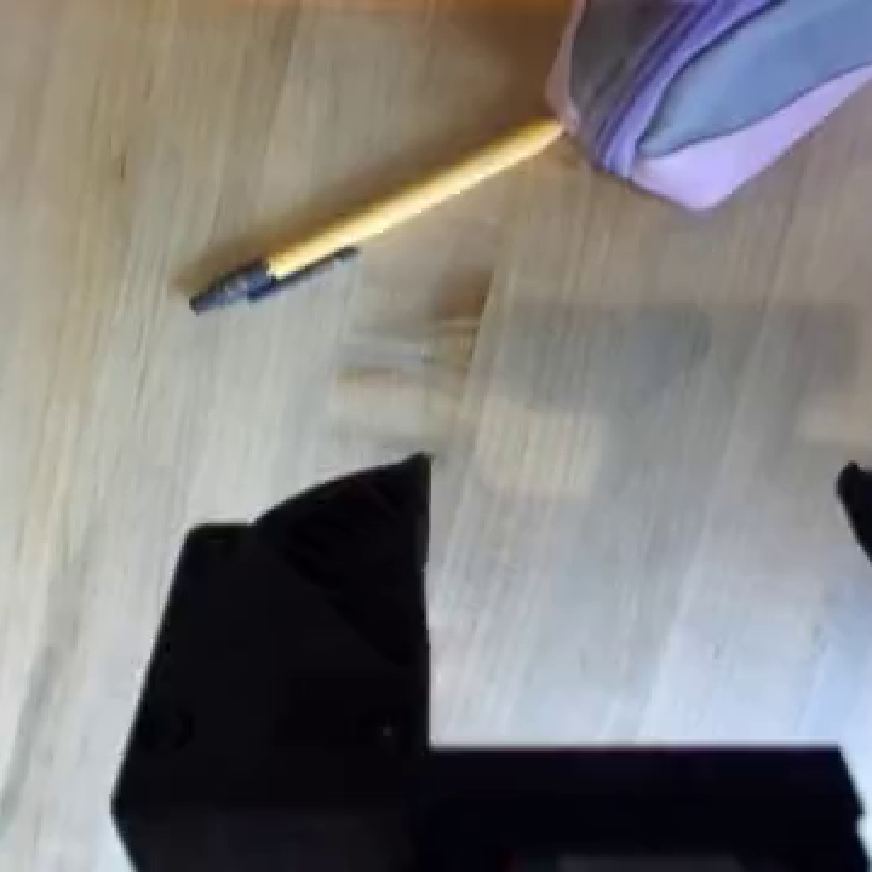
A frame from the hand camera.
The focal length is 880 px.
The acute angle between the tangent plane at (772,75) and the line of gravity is 15 deg.
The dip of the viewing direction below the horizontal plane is 80 deg.
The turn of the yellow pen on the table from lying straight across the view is 24 deg.
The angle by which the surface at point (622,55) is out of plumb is 39 deg.
